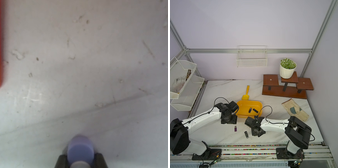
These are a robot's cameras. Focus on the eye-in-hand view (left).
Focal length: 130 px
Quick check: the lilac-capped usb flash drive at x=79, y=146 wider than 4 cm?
Nope
